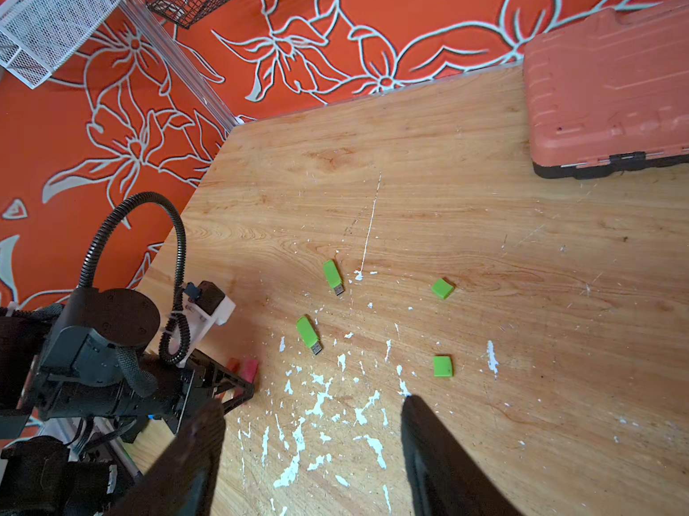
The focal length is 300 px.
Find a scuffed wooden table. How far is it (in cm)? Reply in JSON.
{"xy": [496, 204], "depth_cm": 36.1}
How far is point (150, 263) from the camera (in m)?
0.786
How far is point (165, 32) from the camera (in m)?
0.733
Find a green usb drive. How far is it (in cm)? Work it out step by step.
Pixel: (333, 276)
Opposite edges: (326, 261), (340, 294)
Apparent span = sqrt((340 - 326)^2 + (294 - 261)^2) = 36 px
Physical span ≈ 5.1 cm
Depth = focal length * physical span / apparent span = 300 * 5.1 / 36 = 42.5 cm
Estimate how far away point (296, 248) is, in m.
0.500
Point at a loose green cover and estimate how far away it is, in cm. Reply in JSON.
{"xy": [442, 289], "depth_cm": 33.8}
